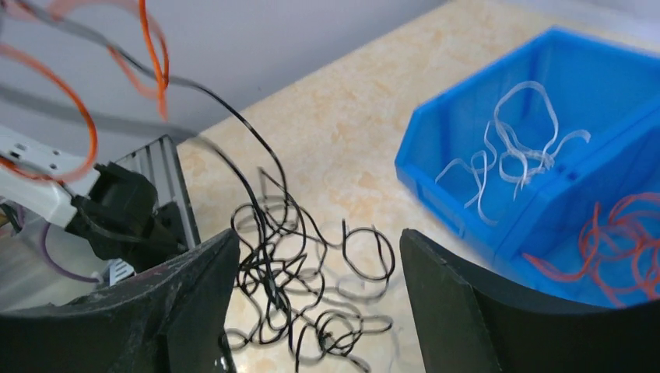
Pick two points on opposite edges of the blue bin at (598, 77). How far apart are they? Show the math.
Actual size ~ 24.8 cm
Edges: (436, 215), (596, 40)
Apparent size = sqrt((596 - 436)**2 + (215 - 40)**2) = 237 px
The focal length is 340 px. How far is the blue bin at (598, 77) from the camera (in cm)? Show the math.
Depth = focal length * actual size / apparent size = 340 * 24.8 / 237 = 35.6 cm
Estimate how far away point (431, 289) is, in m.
0.109
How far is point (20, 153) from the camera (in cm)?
31.8
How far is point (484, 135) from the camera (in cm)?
42.6
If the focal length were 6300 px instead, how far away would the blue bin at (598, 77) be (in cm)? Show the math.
Depth = focal length * actual size / apparent size = 6300 * 24.8 / 237 = 659.2 cm
